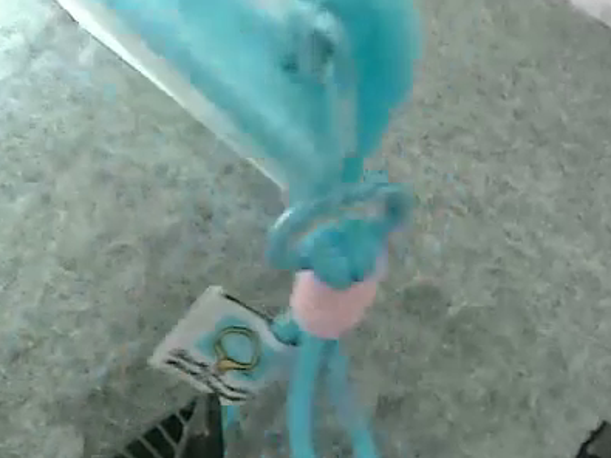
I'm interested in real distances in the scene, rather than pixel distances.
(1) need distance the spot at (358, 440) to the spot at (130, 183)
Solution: 142 millimeters
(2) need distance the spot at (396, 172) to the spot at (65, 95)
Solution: 154 millimeters
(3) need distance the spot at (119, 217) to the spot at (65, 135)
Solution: 50 millimeters
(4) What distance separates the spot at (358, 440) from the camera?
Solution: 249 millimeters
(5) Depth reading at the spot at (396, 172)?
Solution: 322 millimeters
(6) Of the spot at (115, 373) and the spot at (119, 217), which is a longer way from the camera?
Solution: the spot at (119, 217)
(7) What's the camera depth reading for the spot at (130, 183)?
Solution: 297 millimeters
